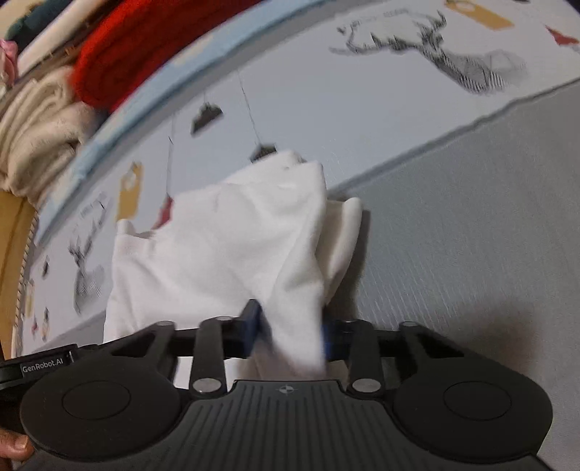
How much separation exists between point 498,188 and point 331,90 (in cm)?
19.8

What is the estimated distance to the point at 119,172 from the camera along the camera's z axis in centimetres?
43.5

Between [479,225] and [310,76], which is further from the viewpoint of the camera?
[310,76]

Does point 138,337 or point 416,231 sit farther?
point 416,231

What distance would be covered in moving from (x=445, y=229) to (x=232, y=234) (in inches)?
5.62

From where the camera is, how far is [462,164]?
169mm

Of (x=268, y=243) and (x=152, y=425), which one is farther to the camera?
(x=268, y=243)

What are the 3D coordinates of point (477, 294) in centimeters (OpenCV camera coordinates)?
(11.8, 3.1, 13.7)

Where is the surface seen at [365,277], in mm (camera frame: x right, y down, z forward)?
(52, 22, 176)

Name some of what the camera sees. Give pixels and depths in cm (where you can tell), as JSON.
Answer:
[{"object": "red knit", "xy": [152, 44], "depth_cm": 48.8}, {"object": "mat", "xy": [471, 236], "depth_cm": 15.1}, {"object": "wooden floor", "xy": [11, 254]}]

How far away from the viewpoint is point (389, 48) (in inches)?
9.75

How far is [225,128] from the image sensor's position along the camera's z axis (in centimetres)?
31.8

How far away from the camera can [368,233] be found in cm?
18.6

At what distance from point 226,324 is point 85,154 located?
785 millimetres

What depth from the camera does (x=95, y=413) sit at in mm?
39

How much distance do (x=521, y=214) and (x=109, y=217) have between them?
1.724ft

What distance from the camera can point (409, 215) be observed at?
0.176m

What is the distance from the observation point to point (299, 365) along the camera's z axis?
0.119 meters
